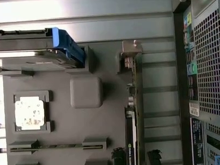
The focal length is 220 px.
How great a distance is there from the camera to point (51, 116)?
1.115ft

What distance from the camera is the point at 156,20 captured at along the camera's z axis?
0.34m

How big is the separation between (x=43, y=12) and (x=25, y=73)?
0.11 m

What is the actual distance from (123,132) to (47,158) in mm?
128

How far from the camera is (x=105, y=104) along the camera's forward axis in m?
0.34

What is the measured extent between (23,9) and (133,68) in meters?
0.22

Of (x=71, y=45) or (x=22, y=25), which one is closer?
(x=71, y=45)

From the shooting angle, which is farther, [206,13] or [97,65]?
[97,65]

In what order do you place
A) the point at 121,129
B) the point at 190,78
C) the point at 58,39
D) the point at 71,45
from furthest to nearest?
the point at 121,129
the point at 190,78
the point at 71,45
the point at 58,39

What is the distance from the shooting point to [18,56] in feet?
0.65

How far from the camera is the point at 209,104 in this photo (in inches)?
9.75

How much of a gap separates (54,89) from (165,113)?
180 mm

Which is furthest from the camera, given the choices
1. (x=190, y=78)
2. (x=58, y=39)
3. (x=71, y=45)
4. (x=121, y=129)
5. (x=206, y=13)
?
(x=121, y=129)

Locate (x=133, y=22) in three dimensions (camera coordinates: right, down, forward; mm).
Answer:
(38, -96, 345)

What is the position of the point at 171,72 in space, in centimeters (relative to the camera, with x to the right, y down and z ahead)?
(9.9, -1.6, 34.0)

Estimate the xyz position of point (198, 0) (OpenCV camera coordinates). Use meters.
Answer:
(0.111, -0.103, 0.265)

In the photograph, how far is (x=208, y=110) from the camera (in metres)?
0.25

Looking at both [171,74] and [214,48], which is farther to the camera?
[171,74]

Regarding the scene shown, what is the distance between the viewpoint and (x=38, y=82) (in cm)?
34.3

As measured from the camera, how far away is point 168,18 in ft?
1.12

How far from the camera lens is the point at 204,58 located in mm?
256

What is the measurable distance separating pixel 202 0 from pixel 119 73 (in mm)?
153

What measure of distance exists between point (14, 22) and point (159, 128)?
11.38 inches
